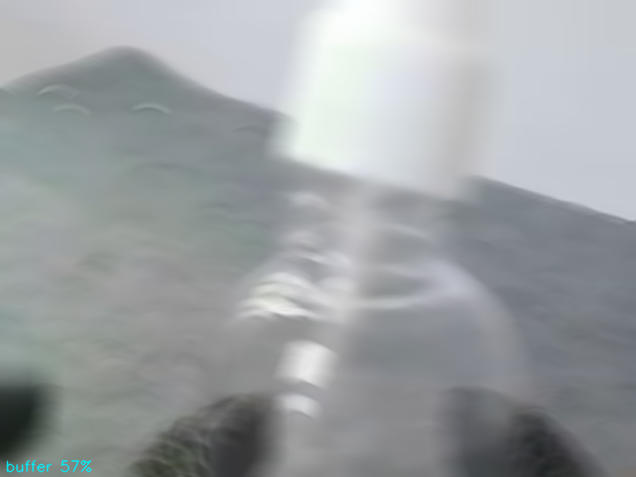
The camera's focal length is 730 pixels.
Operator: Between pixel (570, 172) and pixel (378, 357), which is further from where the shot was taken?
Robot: Pixel (570, 172) lies farther out.
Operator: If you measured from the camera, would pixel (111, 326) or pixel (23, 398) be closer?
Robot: Looks like pixel (23, 398).
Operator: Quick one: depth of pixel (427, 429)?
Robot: It's 10.2 cm away.
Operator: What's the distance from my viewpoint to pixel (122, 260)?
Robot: That's 50.8 cm.
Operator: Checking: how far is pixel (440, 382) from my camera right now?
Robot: 10.2 cm, roughly.
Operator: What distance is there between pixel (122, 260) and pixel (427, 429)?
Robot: That's roughly 43.2 cm.
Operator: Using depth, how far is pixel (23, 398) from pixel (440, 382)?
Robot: 11.4 cm
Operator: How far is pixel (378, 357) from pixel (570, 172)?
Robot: It's about 51.7 cm.
